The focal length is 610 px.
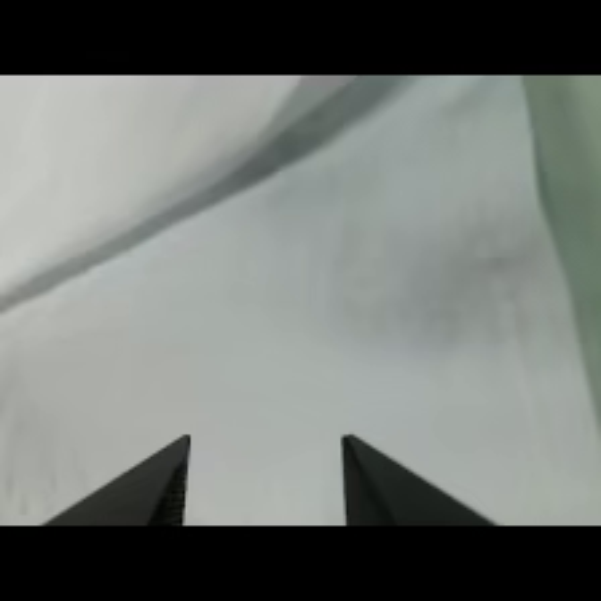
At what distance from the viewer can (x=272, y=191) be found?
9.59 inches

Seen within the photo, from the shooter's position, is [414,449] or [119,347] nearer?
[414,449]

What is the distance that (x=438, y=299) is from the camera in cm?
20.9

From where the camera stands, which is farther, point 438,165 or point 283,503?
point 283,503

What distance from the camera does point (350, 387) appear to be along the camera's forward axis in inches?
9.56

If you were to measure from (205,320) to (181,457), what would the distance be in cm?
12.1

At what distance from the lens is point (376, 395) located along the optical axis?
236 millimetres

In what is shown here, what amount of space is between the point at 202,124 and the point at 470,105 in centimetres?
11.5

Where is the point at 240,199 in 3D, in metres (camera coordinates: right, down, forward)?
(-0.009, -0.056, 0.256)

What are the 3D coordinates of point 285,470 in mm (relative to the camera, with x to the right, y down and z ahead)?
(11, 62, 279)

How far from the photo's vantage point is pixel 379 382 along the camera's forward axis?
233 millimetres

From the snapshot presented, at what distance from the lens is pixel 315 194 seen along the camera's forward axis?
0.757 ft

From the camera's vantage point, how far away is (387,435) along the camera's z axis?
0.777 feet

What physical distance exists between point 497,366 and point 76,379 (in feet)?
0.868

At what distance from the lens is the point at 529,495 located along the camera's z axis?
0.205m

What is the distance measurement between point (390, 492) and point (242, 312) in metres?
0.136

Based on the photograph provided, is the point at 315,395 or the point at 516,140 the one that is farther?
the point at 315,395

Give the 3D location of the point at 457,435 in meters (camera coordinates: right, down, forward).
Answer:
(0.069, 0.036, 0.217)

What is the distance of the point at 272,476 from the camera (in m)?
0.286

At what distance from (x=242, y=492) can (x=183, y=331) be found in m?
0.085

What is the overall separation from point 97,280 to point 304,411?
0.147 m
